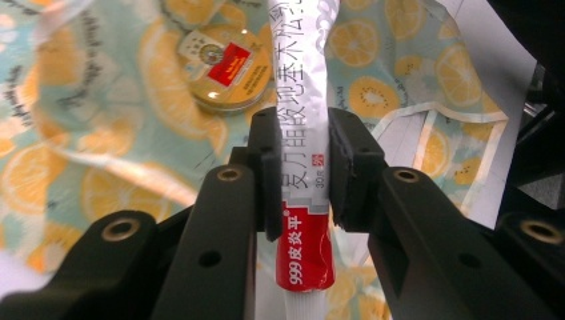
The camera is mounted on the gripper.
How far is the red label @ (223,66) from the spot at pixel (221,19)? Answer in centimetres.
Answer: ~7 cm
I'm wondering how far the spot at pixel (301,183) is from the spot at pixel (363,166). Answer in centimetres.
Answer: ~2 cm
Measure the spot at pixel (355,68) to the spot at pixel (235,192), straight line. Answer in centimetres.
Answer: ~23 cm
